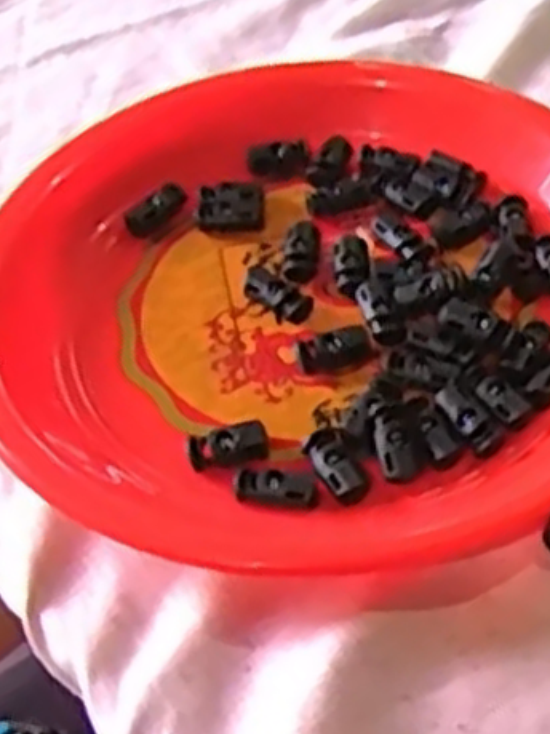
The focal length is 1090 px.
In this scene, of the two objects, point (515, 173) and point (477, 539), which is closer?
point (477, 539)

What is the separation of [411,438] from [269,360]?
0.07 m

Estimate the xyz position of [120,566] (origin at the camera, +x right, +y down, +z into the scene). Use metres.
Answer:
(-0.048, 0.063, 0.349)

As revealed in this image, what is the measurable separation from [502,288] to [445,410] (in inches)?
2.57

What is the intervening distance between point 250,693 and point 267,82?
272mm

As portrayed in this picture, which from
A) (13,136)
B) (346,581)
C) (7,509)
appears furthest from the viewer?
(13,136)

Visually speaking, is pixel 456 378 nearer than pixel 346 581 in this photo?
No

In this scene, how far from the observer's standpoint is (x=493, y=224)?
436 millimetres

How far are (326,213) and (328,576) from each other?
6.69 inches

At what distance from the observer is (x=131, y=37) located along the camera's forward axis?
1.819 ft

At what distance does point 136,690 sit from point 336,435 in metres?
0.10

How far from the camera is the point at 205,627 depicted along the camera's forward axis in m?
0.33

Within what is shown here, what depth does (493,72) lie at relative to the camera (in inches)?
19.80

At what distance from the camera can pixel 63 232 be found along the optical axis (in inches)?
17.66

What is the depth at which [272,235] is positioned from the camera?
0.45 metres

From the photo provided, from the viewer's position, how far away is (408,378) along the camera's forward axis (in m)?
0.39

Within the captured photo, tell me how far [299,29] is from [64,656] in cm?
34.4

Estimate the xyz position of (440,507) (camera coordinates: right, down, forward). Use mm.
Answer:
(55, 47, 355)

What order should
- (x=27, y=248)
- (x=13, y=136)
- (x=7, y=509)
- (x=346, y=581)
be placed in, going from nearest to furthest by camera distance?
(x=346, y=581) → (x=7, y=509) → (x=27, y=248) → (x=13, y=136)

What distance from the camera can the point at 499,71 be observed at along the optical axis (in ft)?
1.65

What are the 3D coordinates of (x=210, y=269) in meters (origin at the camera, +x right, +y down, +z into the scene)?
(-0.025, -0.038, 0.439)

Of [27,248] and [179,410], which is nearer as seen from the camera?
[179,410]

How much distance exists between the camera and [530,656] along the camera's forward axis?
32.3 centimetres
